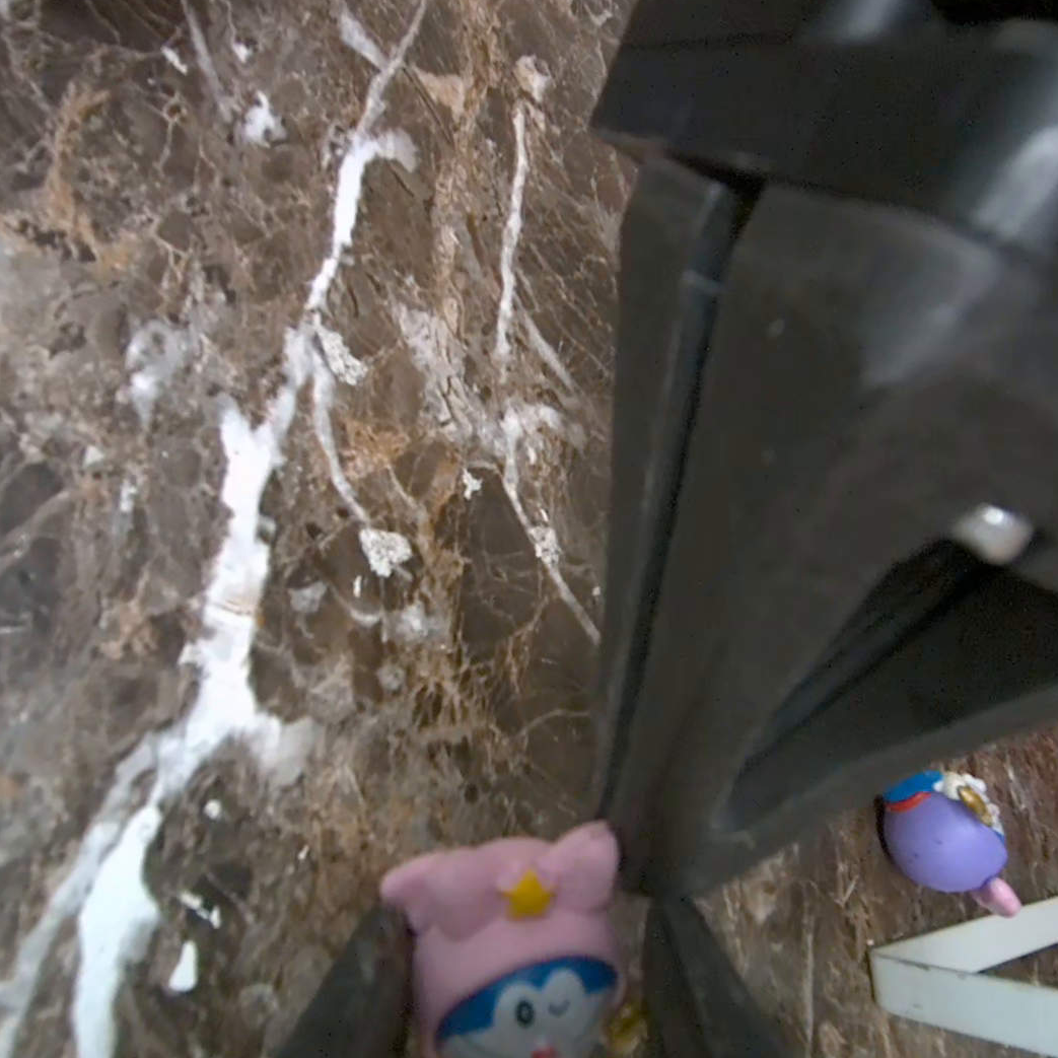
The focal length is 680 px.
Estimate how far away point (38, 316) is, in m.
0.12
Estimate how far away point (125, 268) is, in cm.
12.5
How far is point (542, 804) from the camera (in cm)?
14.0
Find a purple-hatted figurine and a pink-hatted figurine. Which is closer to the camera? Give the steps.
Purple-hatted figurine: pixel (942, 820), depth ≈ 17.4 cm
Pink-hatted figurine: pixel (516, 955), depth ≈ 8.6 cm
Compare the depths: 8.6 < 17.4
Closer to the camera: pink-hatted figurine
